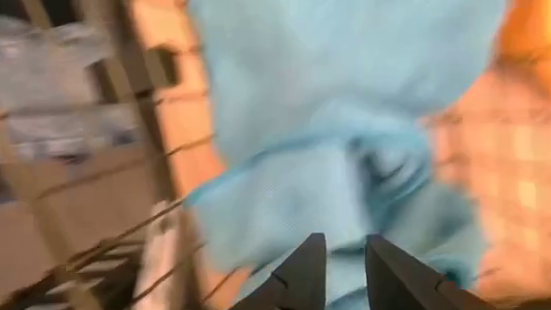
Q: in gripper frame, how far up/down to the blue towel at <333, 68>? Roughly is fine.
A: up by 2 in
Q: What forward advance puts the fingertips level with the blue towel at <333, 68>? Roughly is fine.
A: 5 in
